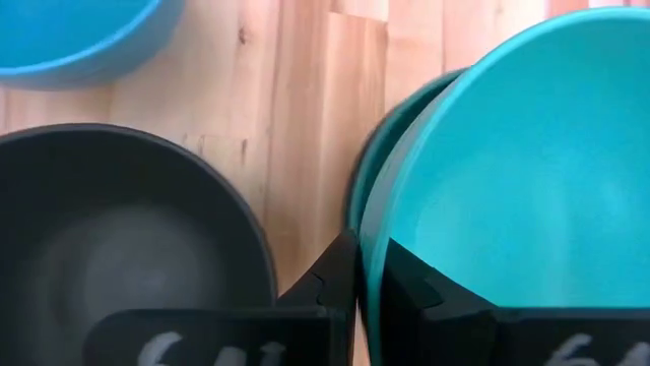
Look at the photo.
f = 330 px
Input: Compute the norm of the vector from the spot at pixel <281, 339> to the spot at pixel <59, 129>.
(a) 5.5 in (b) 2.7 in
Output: a
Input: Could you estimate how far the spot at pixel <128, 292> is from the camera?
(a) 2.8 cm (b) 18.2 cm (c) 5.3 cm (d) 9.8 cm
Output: b
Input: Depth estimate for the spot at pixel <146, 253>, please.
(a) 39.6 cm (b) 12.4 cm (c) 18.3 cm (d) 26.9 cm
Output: c
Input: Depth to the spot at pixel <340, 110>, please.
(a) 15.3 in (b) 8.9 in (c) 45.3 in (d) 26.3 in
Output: b
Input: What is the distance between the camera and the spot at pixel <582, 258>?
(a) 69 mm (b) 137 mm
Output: b
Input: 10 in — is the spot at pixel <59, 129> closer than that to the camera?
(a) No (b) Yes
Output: b
